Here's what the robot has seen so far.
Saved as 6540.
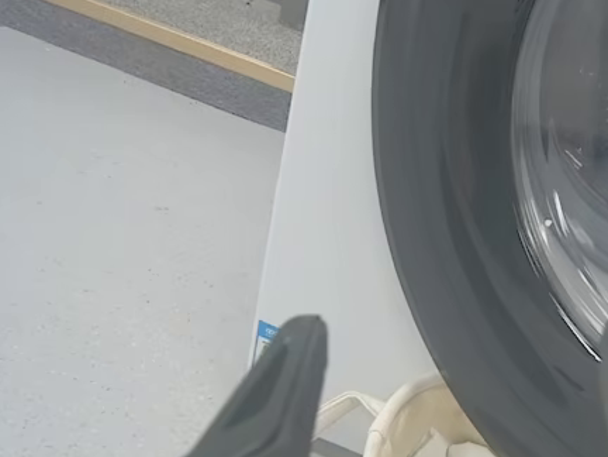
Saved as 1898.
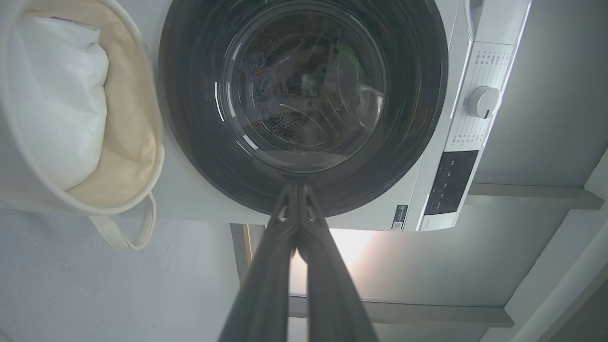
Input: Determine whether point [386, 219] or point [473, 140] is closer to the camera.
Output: point [473, 140]
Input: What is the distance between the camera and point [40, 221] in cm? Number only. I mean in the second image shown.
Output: 37.1
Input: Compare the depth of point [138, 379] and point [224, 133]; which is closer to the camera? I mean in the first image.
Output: point [138, 379]
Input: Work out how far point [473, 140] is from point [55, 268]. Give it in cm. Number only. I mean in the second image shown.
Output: 78.6
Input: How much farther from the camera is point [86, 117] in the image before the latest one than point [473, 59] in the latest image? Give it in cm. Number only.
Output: 78.0
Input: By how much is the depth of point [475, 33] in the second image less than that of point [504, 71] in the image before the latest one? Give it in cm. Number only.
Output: 9.5
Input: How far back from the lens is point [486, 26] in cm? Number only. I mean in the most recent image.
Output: 30.5
